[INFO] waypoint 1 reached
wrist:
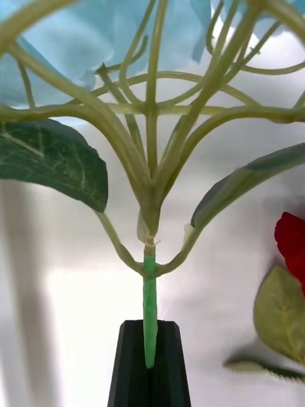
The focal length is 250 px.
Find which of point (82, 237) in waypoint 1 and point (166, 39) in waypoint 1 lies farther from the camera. point (82, 237) in waypoint 1
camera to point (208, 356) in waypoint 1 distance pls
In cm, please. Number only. 18.4
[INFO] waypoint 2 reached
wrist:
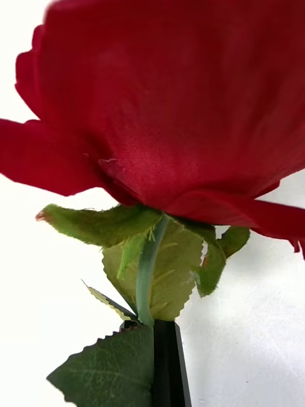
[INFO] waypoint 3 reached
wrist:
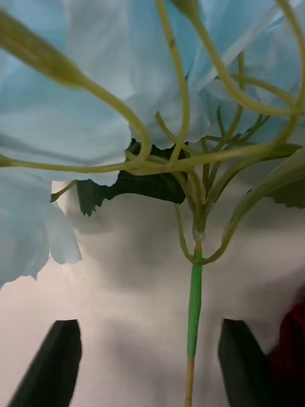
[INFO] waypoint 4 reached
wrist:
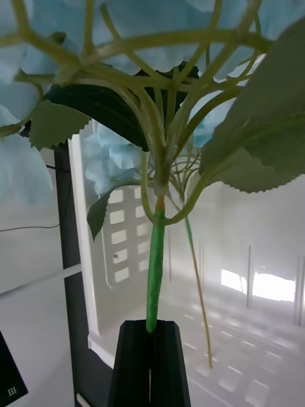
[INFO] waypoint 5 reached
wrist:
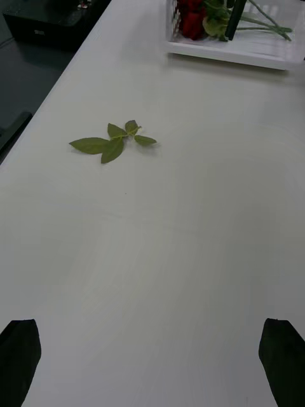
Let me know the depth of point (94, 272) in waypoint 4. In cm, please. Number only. 28.6
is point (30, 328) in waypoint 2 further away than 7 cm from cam yes
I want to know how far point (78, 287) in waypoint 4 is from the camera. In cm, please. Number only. 208.1
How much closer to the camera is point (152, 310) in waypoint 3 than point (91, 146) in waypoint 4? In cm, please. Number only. 12.3
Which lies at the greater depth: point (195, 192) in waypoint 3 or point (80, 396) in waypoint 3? point (80, 396) in waypoint 3
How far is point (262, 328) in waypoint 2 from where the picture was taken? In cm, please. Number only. 14.6
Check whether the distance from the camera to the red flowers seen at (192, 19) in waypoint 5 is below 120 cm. yes
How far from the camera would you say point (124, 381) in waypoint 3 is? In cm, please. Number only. 13.1
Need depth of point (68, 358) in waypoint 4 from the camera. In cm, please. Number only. 230.6
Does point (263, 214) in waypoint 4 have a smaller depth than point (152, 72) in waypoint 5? yes
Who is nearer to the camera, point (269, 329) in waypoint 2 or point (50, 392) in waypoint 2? point (269, 329) in waypoint 2
